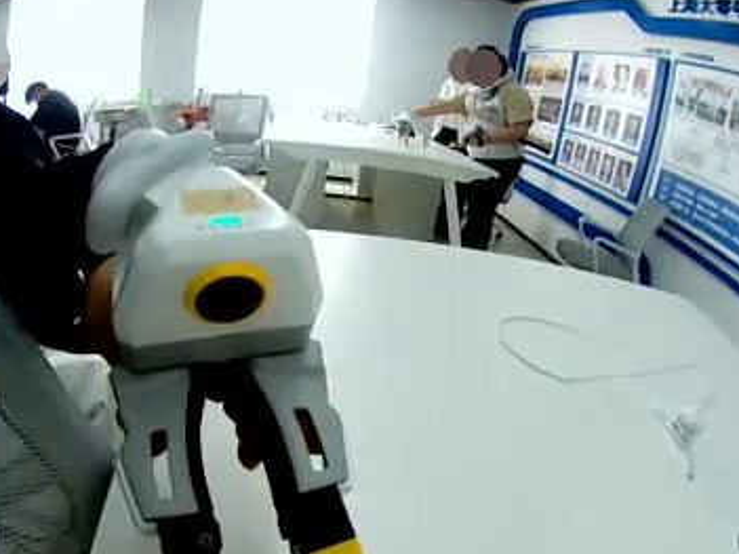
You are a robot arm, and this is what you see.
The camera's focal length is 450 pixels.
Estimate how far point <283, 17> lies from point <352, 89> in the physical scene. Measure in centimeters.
Approximately 106.0 centimeters.

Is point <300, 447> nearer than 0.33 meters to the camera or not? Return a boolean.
True

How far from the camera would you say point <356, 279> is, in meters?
Approximately 0.639 meters.

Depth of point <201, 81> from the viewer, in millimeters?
Approximately 4081 millimeters.

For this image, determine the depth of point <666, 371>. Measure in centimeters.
Approximately 58.0 centimeters.

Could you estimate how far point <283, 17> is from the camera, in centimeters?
Approximately 395.1 centimeters.

